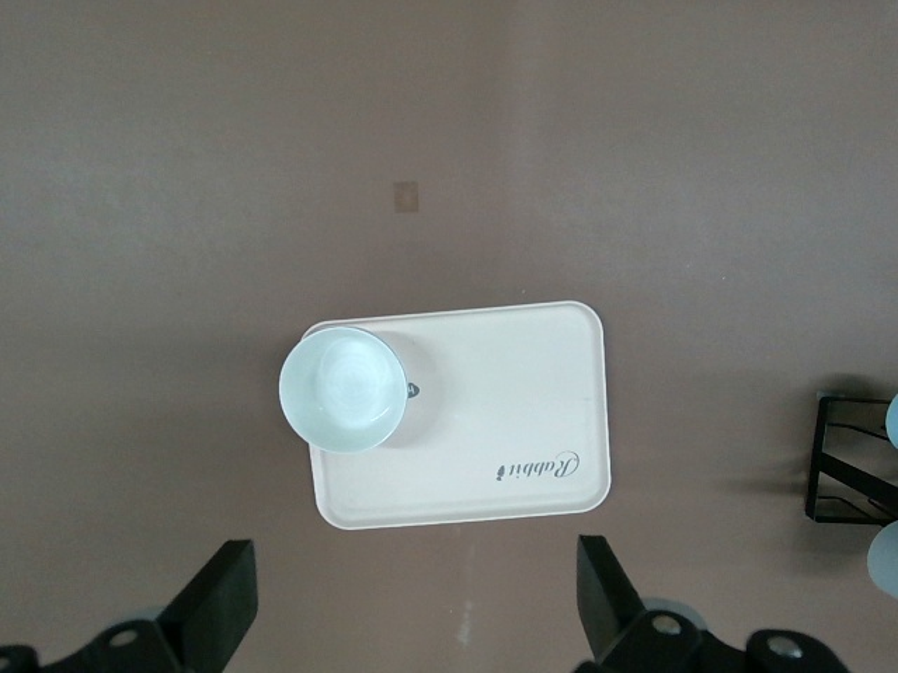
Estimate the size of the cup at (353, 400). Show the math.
True span ≈ 12.0 cm
Edge pixels: (297, 344), (389, 435)
Apparent span = √((389 − 297)² + (435 − 344)²) = 129 px
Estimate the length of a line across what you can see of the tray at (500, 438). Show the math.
True span ≈ 22.1 cm
Edge pixels: (449, 311), (467, 520)
Apparent span = √((467 − 449)² + (520 − 311)²) = 210 px
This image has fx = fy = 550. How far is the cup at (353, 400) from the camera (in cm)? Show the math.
Depth = focal length × true span ÷ apparent span = 550 × 12.0 ÷ 129 = 51.2 cm
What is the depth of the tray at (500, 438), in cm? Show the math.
Depth = focal length × true span ÷ apparent span = 550 × 22.1 ÷ 210 = 57.9 cm
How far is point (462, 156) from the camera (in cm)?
53.1
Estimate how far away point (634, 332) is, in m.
0.548
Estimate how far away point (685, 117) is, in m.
0.522
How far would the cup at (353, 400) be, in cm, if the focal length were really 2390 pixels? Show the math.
Depth = focal length × true span ÷ apparent span = 2390 × 12.0 ÷ 129 = 222.3 cm
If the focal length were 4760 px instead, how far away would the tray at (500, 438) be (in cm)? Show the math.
Depth = focal length × true span ÷ apparent span = 4760 × 22.1 ÷ 210 = 500.9 cm
